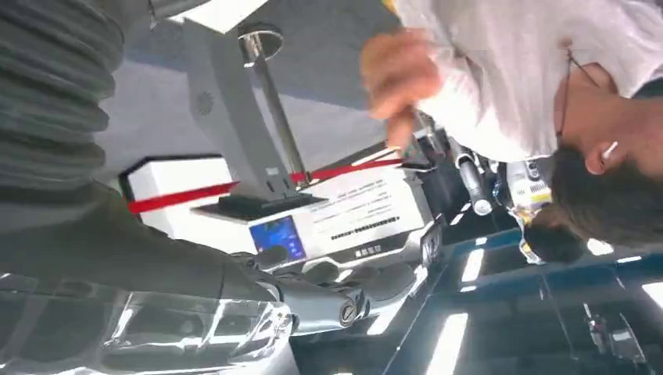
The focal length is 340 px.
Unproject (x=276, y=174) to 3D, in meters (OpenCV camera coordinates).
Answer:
(-0.215, -0.059, 1.305)

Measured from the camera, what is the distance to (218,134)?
4.224 feet

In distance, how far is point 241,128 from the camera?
1256mm

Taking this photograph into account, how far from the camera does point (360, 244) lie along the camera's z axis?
206.98 inches

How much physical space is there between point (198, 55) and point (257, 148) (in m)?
0.421

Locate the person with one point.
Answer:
(540, 70)

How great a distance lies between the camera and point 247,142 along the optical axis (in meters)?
1.259

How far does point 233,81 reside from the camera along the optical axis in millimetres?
1306

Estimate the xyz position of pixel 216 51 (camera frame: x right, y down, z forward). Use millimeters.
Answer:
(-442, -533, 1291)

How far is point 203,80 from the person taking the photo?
1.280m

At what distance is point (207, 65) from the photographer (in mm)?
1260

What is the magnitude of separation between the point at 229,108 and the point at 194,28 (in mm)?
349

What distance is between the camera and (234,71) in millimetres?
1321
